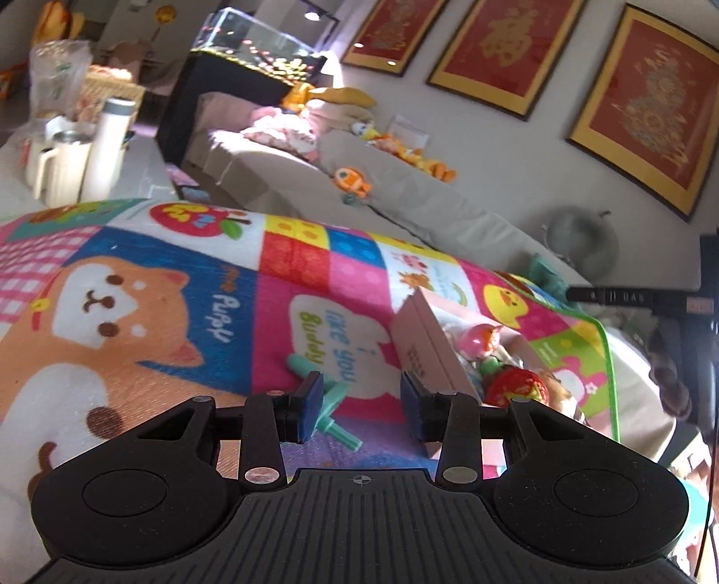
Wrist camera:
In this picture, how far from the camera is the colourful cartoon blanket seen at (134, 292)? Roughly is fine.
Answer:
Close to 23 centimetres.
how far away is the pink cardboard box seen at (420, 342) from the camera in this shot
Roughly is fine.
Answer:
The pink cardboard box seen at (420, 342) sits about 33 centimetres away.
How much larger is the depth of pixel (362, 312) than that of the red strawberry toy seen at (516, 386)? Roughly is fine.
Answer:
Estimated 14 centimetres.
